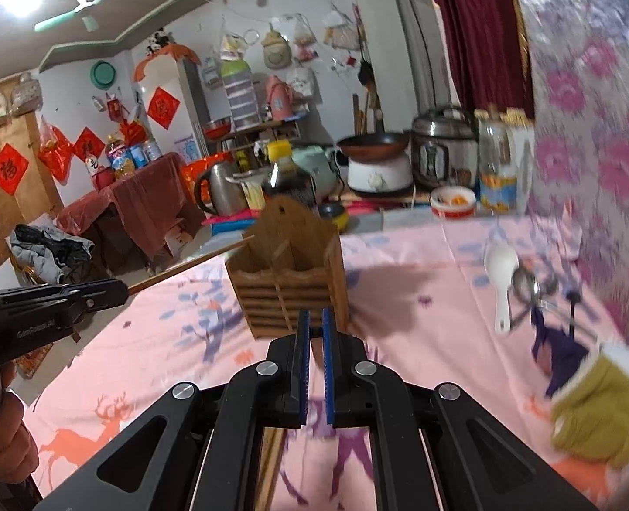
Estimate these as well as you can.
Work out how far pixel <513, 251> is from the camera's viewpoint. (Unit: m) 0.379 m
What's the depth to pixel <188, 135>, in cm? 208.7 cm
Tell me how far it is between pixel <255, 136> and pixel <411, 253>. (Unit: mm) 1948 mm
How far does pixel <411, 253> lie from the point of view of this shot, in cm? 51.0 cm
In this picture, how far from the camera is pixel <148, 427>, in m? 0.052 m
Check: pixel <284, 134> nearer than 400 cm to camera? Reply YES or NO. YES
